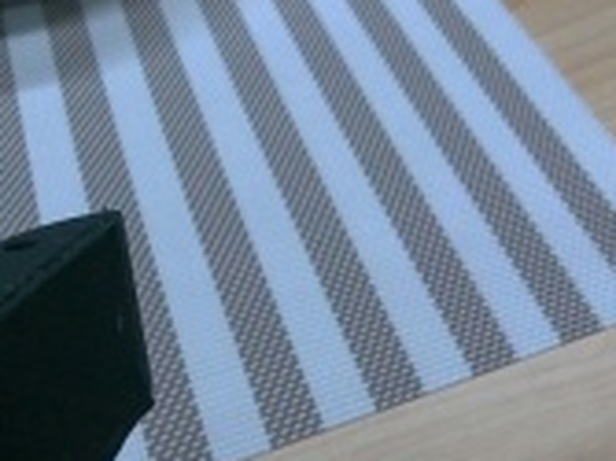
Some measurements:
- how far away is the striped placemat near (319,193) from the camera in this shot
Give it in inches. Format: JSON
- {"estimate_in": 8.3}
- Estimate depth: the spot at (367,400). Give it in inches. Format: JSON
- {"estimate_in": 6.7}
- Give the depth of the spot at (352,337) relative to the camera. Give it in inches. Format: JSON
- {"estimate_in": 7.1}
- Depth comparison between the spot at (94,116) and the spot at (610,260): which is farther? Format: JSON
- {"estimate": "spot at (94,116)"}
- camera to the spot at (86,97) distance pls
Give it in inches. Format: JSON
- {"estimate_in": 9.5}
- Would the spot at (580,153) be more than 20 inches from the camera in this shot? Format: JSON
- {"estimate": false}
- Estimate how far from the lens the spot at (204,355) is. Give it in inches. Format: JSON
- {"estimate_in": 7.1}
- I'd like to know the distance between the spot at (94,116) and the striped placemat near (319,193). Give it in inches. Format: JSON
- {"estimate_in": 2.7}
